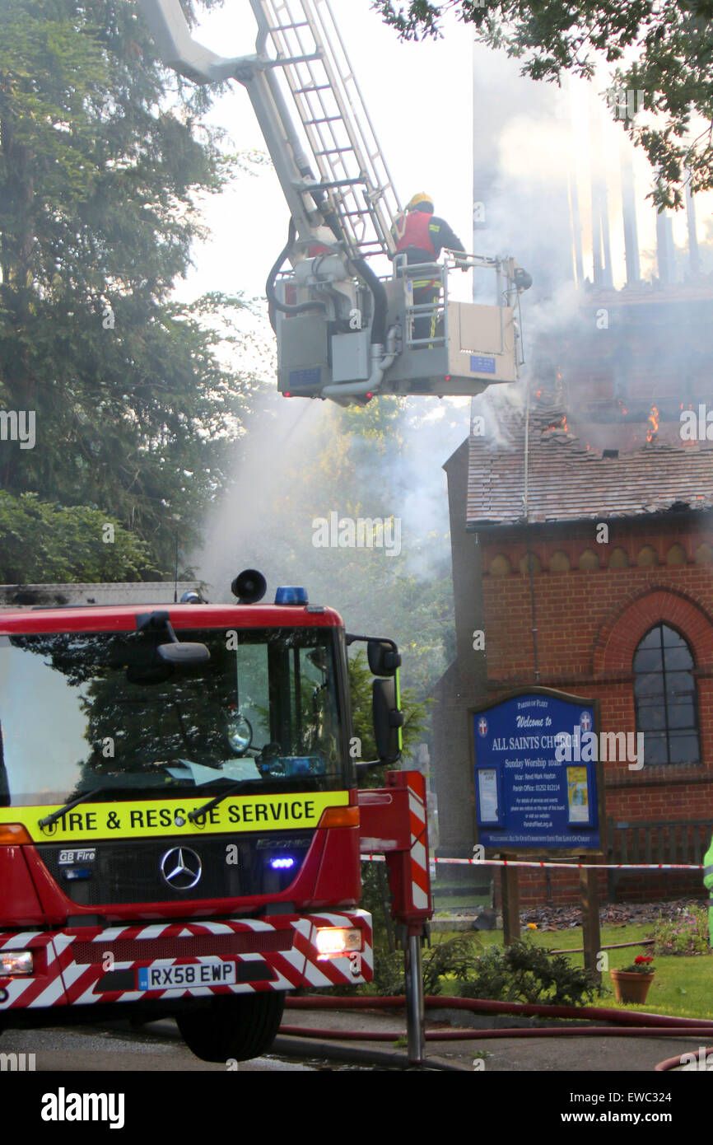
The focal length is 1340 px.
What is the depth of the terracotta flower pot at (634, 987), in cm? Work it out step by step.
Endpoints: (610, 977), (654, 977)
Actual span ≈ 31.5 cm
Span in pixels = 654 - 610 = 44 px
Depth = focal length · actual span / span in pixels = 1340 · 31.5 / 44 = 959.3 cm
